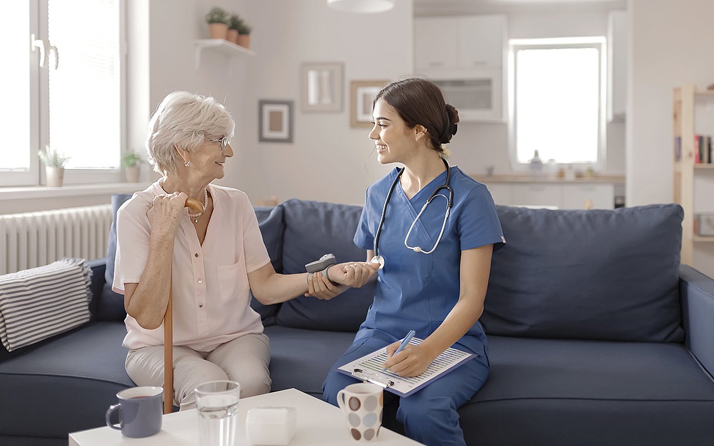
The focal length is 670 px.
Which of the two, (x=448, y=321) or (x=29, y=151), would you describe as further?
(x=29, y=151)

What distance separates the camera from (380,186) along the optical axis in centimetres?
202

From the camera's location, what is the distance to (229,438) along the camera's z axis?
1125 mm

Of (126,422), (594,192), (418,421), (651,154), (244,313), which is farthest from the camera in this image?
(594,192)

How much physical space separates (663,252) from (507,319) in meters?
0.54

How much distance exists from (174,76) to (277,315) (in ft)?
8.09

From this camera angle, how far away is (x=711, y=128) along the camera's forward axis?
4.76 m

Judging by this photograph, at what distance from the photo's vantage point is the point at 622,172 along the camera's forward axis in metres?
6.59

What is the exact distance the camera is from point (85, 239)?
3141 millimetres

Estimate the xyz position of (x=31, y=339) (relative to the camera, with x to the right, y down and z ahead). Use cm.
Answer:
(-98, 35, 201)

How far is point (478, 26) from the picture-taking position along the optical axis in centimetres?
640

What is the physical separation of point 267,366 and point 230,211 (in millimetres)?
453

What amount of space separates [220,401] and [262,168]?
461cm

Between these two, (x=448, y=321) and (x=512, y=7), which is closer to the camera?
(x=448, y=321)

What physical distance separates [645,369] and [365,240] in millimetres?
873

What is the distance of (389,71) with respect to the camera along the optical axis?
535 centimetres

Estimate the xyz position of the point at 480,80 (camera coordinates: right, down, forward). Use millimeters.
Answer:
(1198, -1382, 6465)

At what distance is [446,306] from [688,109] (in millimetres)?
3515

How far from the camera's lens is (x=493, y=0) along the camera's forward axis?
6.41 meters

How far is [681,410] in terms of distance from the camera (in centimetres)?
165

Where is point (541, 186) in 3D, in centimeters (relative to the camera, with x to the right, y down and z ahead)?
(173, -34, 627)

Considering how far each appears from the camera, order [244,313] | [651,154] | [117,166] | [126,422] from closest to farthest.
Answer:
[126,422]
[244,313]
[117,166]
[651,154]

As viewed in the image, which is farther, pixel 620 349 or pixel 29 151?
pixel 29 151
